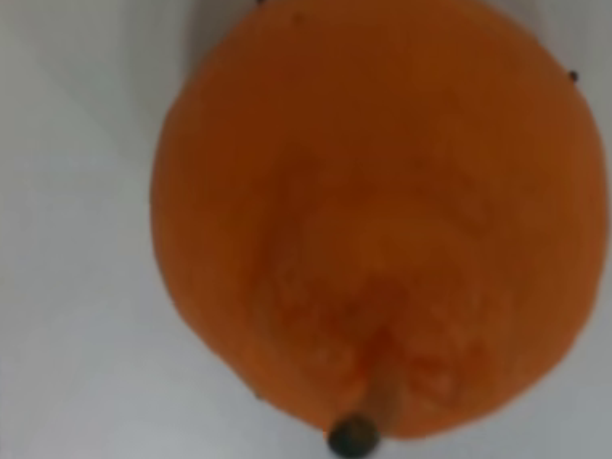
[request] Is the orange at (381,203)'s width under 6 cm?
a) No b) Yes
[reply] a
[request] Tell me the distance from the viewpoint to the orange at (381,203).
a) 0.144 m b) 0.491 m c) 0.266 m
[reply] a
